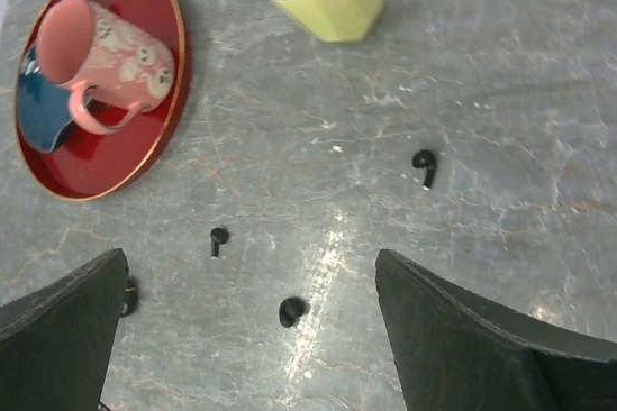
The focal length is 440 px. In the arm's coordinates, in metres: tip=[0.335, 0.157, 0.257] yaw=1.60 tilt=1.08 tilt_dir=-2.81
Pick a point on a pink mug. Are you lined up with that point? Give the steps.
Pink mug: pixel (92, 53)
Spot straight below the gripper: (401, 257)
Error right in the picture: about -0.234 m
Error up in the picture: about 0.184 m
Picture right, in the arm's axes = (cos(yaw), sin(yaw)) = (cos(1.60), sin(1.60)) = (-0.029, 1.000)
Picture up, in the arm's axes = (-sin(yaw), cos(yaw)) = (-1.000, -0.029)
Move = error right * picture right + error up * picture up = -0.234 * (-0.029, 1.000) + 0.184 * (-1.000, -0.029) = (-0.177, -0.239) m
Goal = tip + move = (0.335, 0.157) + (-0.177, -0.239) = (0.158, -0.082) m
Length of the move = sqrt((-0.177)^2 + (-0.239)^2) = 0.297 m
Lined up (within 0.02 m)? 0.297 >= 0.02, so no
